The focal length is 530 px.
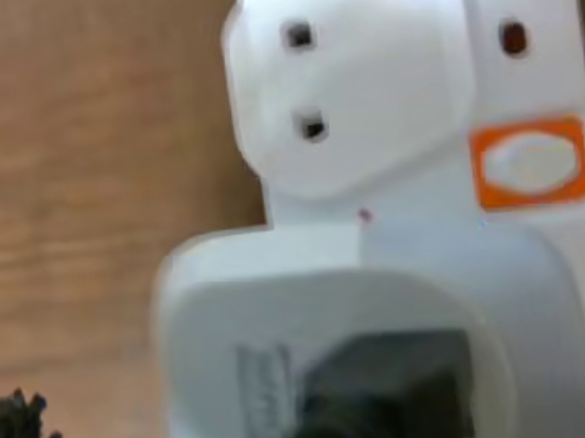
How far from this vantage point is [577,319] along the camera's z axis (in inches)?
2.78

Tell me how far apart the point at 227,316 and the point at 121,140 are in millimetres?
92

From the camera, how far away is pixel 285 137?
0.11m

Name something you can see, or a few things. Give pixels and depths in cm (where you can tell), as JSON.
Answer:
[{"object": "socket", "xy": [408, 74], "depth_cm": 10.0}, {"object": "plug", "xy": [375, 352]}, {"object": "orange switch", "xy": [533, 163], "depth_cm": 10.0}]

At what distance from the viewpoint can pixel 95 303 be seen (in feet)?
0.52

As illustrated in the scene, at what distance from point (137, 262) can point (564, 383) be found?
0.385 ft

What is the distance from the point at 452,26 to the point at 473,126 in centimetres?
1.8

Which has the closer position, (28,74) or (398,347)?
(398,347)

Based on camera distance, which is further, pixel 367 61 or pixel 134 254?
pixel 134 254

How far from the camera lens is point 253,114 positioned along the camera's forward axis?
110mm

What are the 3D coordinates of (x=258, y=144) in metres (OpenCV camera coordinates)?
(-0.007, -0.016, 0.110)

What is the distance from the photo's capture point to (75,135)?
6.27 inches

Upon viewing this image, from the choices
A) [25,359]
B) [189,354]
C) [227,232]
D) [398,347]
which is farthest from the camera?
[25,359]

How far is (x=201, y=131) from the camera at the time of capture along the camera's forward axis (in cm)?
14.7

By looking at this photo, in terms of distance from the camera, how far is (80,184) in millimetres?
159

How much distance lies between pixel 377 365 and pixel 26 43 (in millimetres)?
160

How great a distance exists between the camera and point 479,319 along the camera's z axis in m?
0.07

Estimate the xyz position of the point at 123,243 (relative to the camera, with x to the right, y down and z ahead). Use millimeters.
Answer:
(-50, 7, 155)
